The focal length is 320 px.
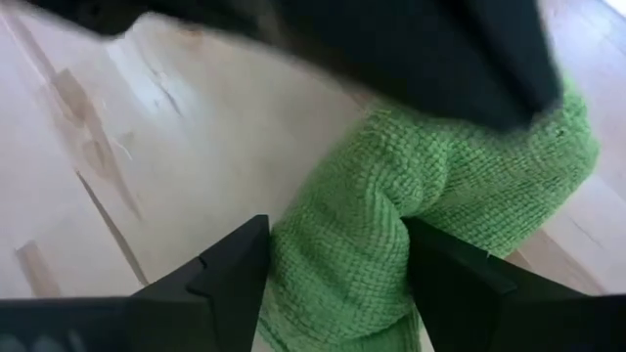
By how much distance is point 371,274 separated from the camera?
8.6 cm

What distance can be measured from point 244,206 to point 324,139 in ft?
0.146

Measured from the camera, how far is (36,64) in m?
0.159

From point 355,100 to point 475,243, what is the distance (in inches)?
2.99

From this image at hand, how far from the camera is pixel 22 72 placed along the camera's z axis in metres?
0.159

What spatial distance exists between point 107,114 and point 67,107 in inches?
0.86

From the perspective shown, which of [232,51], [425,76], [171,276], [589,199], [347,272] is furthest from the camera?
[232,51]

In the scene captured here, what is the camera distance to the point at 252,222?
0.325 ft

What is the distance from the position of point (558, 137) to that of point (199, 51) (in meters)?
0.144

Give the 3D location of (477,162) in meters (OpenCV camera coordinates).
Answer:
(0.044, -0.004, 0.083)

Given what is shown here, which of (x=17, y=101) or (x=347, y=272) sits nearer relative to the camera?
(x=347, y=272)

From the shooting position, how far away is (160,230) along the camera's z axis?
0.453ft

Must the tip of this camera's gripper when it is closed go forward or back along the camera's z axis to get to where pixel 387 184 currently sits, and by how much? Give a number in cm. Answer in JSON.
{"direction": "back", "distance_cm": 2.6}

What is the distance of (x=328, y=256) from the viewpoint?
89 millimetres

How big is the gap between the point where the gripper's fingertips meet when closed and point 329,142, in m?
0.043

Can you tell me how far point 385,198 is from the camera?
0.276 ft

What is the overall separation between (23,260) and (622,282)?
9.65 inches

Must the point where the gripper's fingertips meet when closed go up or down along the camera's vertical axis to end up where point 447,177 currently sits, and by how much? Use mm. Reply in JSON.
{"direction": "up", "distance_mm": 18}

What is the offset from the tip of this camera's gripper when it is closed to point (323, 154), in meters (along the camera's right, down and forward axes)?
(-0.005, -0.028, 0.026)

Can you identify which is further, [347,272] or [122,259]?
[122,259]

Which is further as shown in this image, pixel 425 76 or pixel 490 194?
pixel 490 194

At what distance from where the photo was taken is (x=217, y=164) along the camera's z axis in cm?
14.0

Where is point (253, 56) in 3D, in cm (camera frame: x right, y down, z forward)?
(-2.6, -5.6, 14.7)

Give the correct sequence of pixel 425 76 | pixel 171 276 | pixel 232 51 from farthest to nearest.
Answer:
pixel 232 51, pixel 171 276, pixel 425 76

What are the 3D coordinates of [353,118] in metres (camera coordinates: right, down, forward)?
(0.018, -0.025, 0.137)

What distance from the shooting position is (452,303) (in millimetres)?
73

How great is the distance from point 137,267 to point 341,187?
0.337ft
